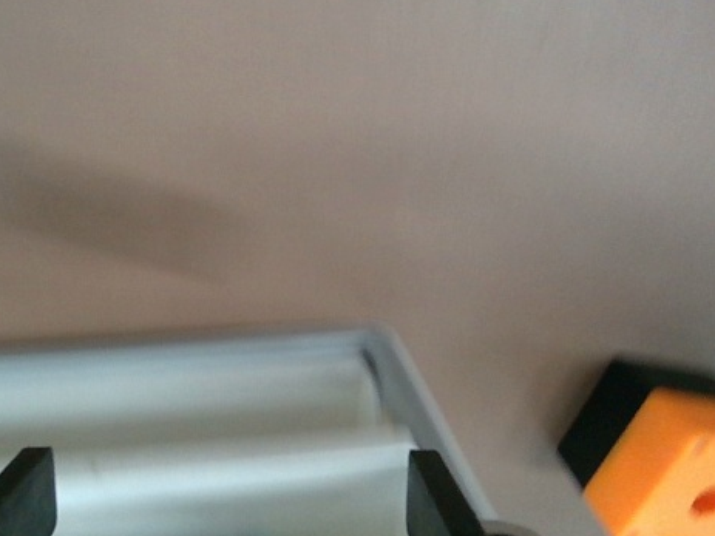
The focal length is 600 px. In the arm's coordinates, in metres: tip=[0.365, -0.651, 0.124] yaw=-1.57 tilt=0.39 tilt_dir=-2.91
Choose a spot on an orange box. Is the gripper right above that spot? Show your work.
Orange box: pixel (674, 488)
Going straight down, the gripper lands at: (219, 262)
Offset right in the image: about 0.217 m
Offset up in the image: about -0.108 m
Image right, in the arm's axes = (cos(yaw), sin(yaw)) = (cos(-1.57), sin(-1.57)) = (0.001, -1.000)
Image up, in the arm's axes = (-sin(yaw), cos(yaw)) = (1.000, 0.001)
Move = offset right * image right + offset up * image up = 0.217 * (0.001, -1.000) + (-0.108) * (1.000, 0.001) = (-0.108, -0.217) m
New position = tip + move = (0.365, -0.651) + (-0.108, -0.217) = (0.257, -0.868) m
Length of the move = sqrt((-0.108)^2 + (-0.217)^2) = 0.242 m
Lined up (within 0.02 m)? 0.242 >= 0.02, so no
